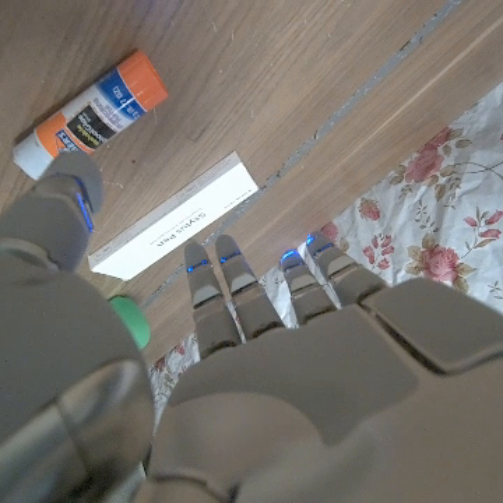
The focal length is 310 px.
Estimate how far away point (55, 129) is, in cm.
18.2
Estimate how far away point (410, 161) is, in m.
0.537
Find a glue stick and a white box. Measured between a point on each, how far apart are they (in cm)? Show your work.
Glue stick: at (126, 91), depth ~ 18.1 cm
White box: at (220, 189), depth ~ 31.9 cm
Offset in the image plane ~ 4.3 cm
Depth offset = 31.9 - 18.1 = 13.8 cm
Total distance = sqrt(offset in the image plane**2 + depth offset**2) = sqrt(4.3**2 + 13.8**2) = 14.5 cm
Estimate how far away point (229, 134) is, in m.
0.284
